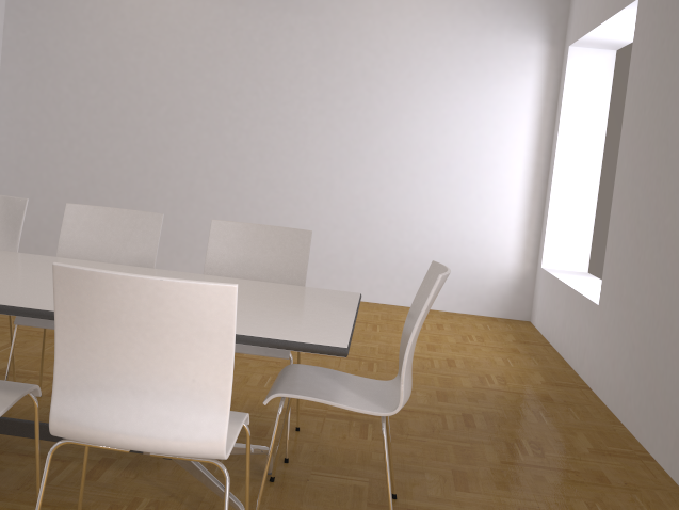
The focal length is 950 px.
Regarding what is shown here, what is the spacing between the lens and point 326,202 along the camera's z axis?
343 inches

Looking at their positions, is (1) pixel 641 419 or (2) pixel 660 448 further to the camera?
(1) pixel 641 419

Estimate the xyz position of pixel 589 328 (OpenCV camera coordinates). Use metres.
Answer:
(1.63, 0.48, 6.30)

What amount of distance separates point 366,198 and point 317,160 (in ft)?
1.88

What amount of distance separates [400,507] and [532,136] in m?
5.59

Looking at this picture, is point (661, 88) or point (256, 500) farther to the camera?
point (661, 88)

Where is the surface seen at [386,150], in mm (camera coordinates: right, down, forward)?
(426, -950, 8649)

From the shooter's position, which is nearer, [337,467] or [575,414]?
[337,467]

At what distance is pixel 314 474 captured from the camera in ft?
12.5

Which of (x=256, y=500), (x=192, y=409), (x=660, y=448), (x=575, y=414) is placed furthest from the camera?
(x=575, y=414)

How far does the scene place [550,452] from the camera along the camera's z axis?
4536 mm

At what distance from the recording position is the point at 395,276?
875cm

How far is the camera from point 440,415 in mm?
4982

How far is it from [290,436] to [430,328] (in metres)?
3.57

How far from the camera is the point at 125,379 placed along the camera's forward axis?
2406mm

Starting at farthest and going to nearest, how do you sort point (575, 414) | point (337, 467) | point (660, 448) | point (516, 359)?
point (516, 359) > point (575, 414) > point (660, 448) > point (337, 467)

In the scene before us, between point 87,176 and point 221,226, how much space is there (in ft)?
15.9

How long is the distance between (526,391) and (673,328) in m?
1.39

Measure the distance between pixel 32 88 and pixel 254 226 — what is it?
5.26m

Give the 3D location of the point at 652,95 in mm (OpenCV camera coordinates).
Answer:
(1749, -893, 5371)

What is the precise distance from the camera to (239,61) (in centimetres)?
864

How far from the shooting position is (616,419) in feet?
17.5

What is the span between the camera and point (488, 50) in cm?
852
